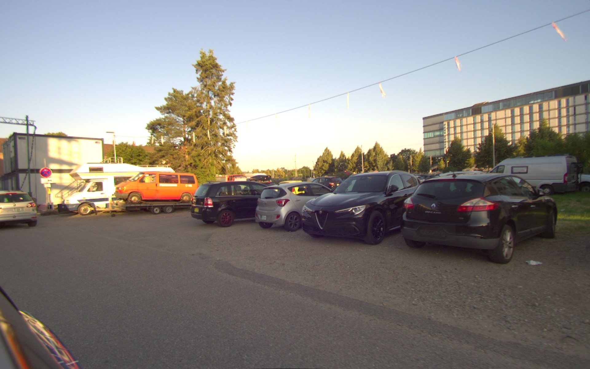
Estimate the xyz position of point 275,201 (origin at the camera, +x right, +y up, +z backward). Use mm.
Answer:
(-461, -533, -9466)

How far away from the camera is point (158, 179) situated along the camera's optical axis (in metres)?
18.0

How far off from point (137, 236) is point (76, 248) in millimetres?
2066

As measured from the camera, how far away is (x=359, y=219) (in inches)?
249

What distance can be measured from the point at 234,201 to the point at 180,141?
1658 inches

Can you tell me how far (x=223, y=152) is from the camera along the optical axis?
43.1 metres

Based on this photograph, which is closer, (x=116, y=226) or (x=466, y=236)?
(x=466, y=236)

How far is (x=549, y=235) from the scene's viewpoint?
6.53 m

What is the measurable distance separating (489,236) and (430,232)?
0.87 m

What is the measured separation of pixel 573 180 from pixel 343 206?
19933 mm

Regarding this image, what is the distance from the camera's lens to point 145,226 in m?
12.4

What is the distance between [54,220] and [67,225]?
12.5ft

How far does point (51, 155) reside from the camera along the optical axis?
24718mm

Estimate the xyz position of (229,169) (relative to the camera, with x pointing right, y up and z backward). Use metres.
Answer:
(-8.86, 1.91, -44.78)

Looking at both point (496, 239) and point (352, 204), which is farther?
point (352, 204)

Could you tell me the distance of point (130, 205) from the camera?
16.9 m

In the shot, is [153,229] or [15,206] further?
[15,206]

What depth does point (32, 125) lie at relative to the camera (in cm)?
2314

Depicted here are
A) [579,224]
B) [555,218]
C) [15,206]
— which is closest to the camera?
[555,218]

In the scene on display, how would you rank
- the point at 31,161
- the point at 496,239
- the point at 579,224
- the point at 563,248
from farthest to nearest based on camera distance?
the point at 31,161
the point at 579,224
the point at 563,248
the point at 496,239

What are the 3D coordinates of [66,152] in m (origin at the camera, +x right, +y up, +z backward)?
(-18.61, 2.53, -25.45)

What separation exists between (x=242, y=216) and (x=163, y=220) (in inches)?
207

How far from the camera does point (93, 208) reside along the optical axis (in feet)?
59.7
